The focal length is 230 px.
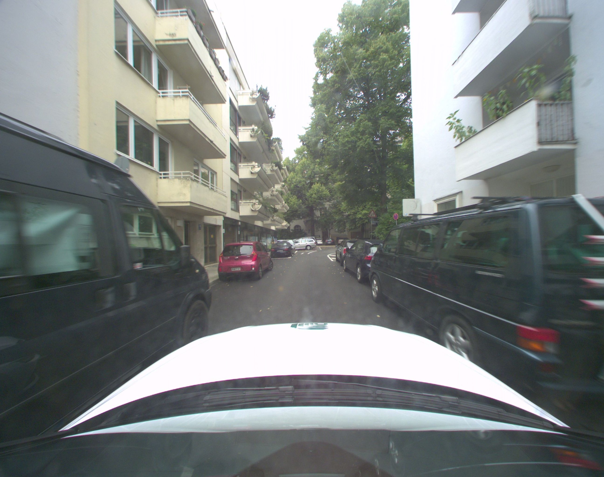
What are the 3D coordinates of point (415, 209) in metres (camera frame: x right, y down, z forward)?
(5.33, -1.33, 11.00)

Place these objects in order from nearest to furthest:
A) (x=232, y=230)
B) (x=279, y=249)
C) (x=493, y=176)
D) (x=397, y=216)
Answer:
(x=493, y=176) < (x=397, y=216) < (x=232, y=230) < (x=279, y=249)

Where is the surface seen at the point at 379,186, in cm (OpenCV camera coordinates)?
(640, -442, 1986)

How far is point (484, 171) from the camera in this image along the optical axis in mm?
6316

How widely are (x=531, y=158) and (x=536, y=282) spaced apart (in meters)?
5.46

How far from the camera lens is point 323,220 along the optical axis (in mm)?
44813

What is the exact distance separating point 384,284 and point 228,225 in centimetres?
1310

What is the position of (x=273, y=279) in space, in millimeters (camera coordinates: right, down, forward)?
(-1207, 1568, 8465)

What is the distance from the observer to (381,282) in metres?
5.22

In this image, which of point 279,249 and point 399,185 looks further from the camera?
point 399,185

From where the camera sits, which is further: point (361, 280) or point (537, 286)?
point (361, 280)

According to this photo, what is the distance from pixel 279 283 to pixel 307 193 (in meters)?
36.7

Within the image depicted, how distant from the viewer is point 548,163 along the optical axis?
5553 millimetres

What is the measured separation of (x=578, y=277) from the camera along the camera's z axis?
64.2 inches

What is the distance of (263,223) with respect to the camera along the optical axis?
25.4 m

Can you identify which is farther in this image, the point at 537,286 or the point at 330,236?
the point at 330,236

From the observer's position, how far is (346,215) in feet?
144

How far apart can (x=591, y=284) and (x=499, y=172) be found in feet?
20.1

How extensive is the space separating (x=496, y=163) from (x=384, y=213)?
1138 centimetres

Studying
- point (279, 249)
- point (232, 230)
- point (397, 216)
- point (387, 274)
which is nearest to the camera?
point (387, 274)

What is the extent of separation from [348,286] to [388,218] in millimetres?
10209

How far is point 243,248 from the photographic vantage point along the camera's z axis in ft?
27.8

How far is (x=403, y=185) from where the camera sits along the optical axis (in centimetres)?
2014
